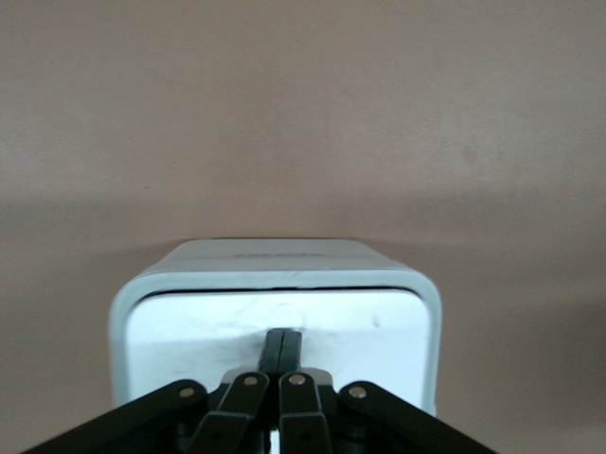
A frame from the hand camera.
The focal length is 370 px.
Operator: How far does the surface at column 154, row 164 lie from the point of view of this shot? Use a full sentence.
Robot: The range from the camera to the surface at column 154, row 164 is 10.0 in.
Operator: What's the depth to the surface at column 120, row 75? Use a full sentence.
Robot: From the lens, the surface at column 120, row 75 is about 9.6 in away.
Operator: The surface at column 125, row 157 is how far from the camera? Use a full sentence.
Robot: The camera depth at the surface at column 125, row 157 is 9.9 in.
Operator: The surface at column 461, row 88: more than 30 in from the lens or not? Return a boolean.
Robot: false
Operator: What's the z-distance of the surface at column 114, row 227 from the camera? Use a full sentence.
Robot: Looking through the camera, the surface at column 114, row 227 is about 10.1 in away.
